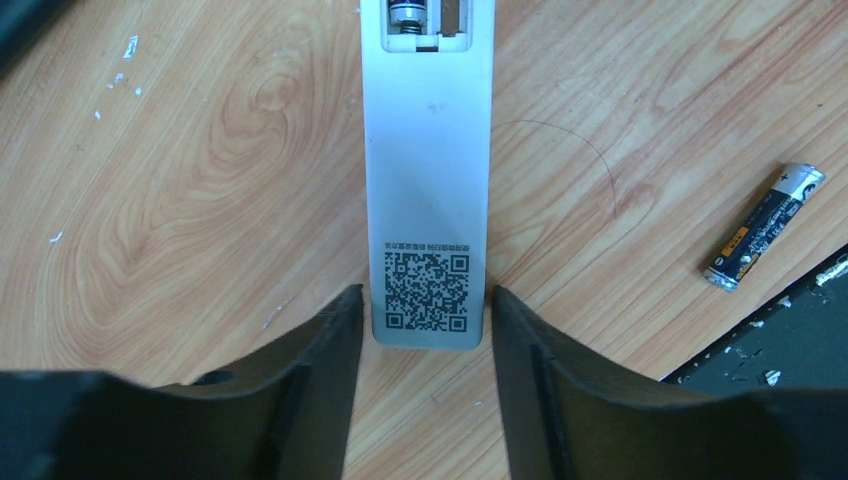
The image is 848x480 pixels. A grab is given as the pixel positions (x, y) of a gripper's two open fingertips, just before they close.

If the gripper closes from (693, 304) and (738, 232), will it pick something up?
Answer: No

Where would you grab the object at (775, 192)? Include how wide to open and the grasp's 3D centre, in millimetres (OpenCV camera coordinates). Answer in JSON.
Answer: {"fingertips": [[712, 200], [794, 250]], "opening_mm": 31, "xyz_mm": [101, -6, 134]}

